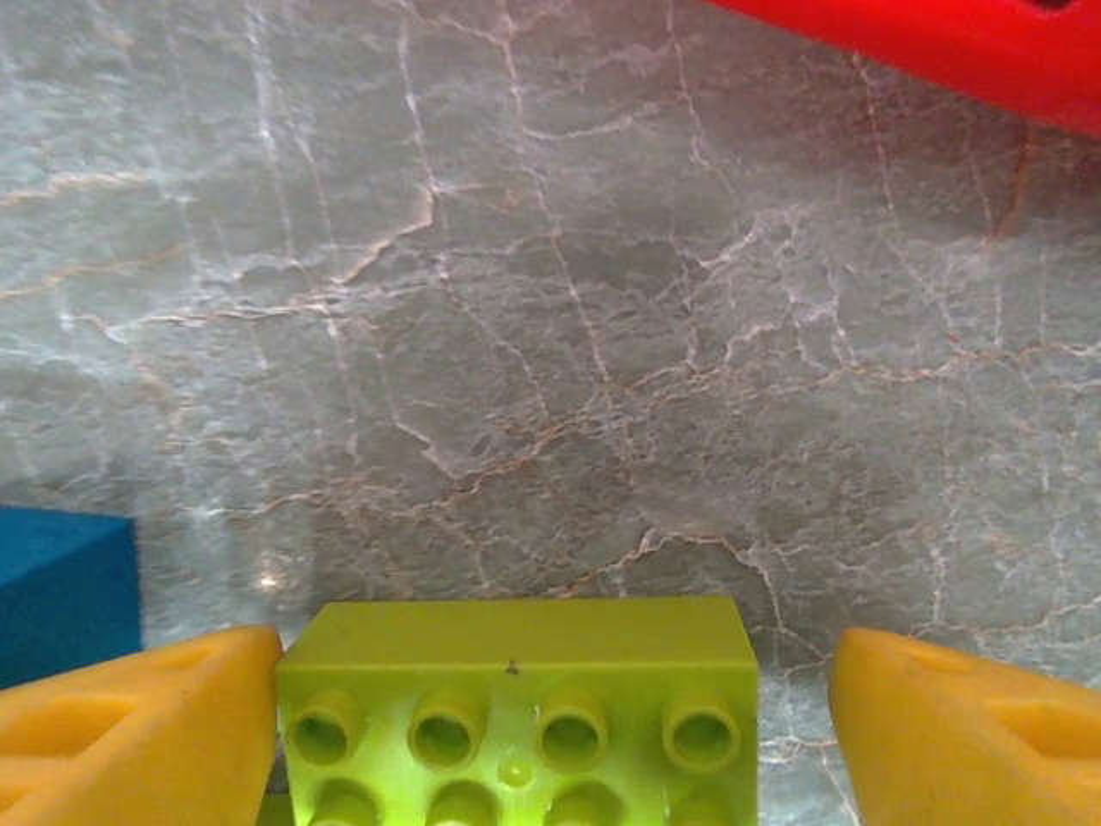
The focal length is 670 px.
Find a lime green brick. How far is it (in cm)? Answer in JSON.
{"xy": [518, 713], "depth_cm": 8.2}
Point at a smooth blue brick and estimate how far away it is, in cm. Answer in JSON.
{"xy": [71, 592], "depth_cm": 9.4}
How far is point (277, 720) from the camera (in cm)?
9.0
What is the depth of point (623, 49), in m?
0.089
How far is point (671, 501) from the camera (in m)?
0.100
